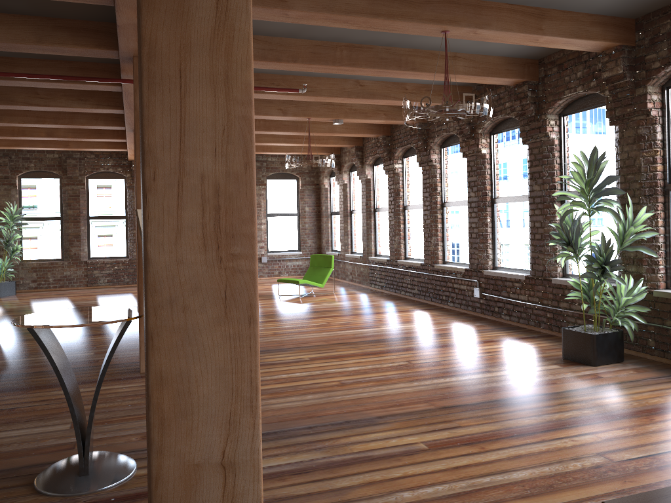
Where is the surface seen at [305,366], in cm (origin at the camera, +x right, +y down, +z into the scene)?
(-30, 141, 577)

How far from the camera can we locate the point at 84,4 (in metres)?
5.11

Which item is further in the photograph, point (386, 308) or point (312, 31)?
point (386, 308)

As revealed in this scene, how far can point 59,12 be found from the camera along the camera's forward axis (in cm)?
529

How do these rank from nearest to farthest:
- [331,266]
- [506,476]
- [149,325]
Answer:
[149,325] < [506,476] < [331,266]

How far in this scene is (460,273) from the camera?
29.8 ft

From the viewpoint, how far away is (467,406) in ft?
14.5

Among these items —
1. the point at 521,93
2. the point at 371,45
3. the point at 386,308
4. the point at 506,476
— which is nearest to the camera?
the point at 506,476

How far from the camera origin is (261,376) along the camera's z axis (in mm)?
5404

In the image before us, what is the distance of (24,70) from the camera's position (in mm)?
6632

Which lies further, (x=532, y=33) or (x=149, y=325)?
(x=532, y=33)

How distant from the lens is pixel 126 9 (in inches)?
175

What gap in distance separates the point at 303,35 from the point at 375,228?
7.00 metres

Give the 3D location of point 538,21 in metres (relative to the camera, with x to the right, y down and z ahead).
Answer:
(1.90, -1.90, 5.42)

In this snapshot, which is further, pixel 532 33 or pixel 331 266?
pixel 331 266

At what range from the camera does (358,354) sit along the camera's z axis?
6236mm

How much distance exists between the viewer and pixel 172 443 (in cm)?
149

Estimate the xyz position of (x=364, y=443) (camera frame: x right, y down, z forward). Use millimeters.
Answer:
(182, 1398, 3714)

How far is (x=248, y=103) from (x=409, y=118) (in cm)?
371

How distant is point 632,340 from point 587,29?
3.04 m

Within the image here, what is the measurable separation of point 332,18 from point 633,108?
10.6ft

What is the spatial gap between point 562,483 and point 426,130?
7.51m

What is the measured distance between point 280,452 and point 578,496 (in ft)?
5.59
